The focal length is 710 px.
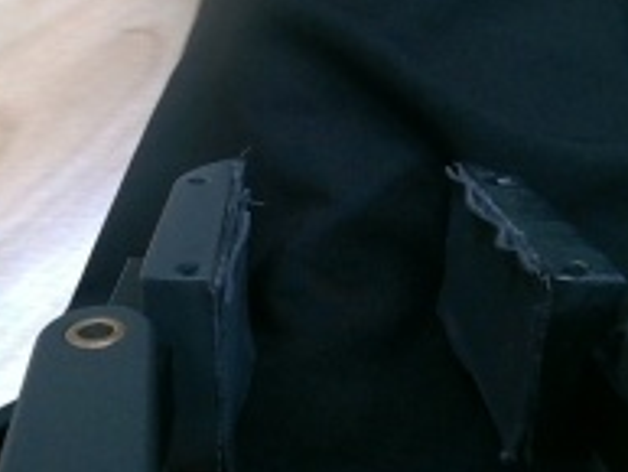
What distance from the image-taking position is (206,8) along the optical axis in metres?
0.167

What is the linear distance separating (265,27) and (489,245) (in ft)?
0.280

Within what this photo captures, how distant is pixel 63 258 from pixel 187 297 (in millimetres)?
76

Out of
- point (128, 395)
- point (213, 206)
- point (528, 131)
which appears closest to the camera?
point (128, 395)

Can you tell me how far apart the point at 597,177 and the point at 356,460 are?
0.216ft

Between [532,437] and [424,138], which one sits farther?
[424,138]

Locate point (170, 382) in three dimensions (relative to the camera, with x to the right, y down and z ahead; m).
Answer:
(-0.016, 0.016, 0.079)

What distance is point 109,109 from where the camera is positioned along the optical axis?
0.161m

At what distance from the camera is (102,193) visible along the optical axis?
0.496 feet

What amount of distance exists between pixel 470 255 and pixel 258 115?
2.35 inches

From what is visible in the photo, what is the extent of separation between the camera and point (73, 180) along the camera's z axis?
0.150 meters

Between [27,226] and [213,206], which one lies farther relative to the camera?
[27,226]

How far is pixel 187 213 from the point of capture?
90 millimetres

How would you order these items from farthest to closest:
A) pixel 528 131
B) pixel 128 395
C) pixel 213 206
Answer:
pixel 528 131
pixel 213 206
pixel 128 395

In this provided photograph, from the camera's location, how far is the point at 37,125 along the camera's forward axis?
15.3cm

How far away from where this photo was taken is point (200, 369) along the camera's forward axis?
0.080 m

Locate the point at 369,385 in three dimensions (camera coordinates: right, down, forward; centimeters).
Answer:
(0.8, 2.3, 11.1)

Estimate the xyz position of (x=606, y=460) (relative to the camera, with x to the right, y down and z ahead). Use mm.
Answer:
(31, 24, 77)

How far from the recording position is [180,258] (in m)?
0.080

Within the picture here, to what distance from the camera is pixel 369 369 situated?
0.112 meters

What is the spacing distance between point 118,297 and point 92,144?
0.269ft

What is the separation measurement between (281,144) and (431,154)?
0.029 m
